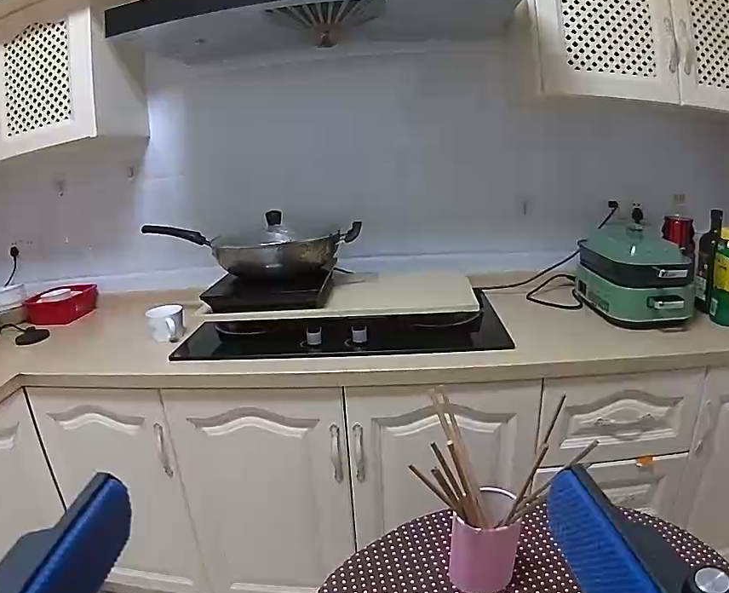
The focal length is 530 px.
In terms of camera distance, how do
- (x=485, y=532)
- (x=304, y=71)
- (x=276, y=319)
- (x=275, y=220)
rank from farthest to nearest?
(x=304, y=71) > (x=275, y=220) > (x=276, y=319) > (x=485, y=532)

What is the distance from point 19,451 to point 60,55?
3.301ft

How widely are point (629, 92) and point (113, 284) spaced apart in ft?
5.263

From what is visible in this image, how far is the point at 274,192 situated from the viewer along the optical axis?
1482 mm

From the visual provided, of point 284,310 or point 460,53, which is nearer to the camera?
point 284,310

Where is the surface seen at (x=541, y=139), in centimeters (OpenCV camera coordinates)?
(50.1, -44.8, 138.6)

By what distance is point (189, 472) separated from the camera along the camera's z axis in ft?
3.604

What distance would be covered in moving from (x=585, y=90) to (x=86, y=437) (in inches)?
55.72

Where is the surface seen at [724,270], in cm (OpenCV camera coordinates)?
(86.5, -7.5, 104.6)

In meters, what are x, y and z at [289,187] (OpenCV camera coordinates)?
(-0.211, -0.316, 1.477)

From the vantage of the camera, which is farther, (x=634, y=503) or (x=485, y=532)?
(x=634, y=503)

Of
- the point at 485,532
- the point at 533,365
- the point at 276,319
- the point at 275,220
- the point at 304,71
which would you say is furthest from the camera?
the point at 304,71

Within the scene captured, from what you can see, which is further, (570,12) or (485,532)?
(570,12)

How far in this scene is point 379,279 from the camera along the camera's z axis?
1327 mm

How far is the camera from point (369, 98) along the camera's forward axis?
1.393 meters

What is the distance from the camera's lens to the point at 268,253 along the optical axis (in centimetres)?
115.2

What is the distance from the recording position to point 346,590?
553 mm

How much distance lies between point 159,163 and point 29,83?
0.483 m

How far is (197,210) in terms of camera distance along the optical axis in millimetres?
1509

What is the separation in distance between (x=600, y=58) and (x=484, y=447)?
91.0cm

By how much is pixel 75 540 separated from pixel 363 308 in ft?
3.389

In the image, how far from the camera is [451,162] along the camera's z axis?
1.426 metres

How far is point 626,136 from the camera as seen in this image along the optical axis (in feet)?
4.441
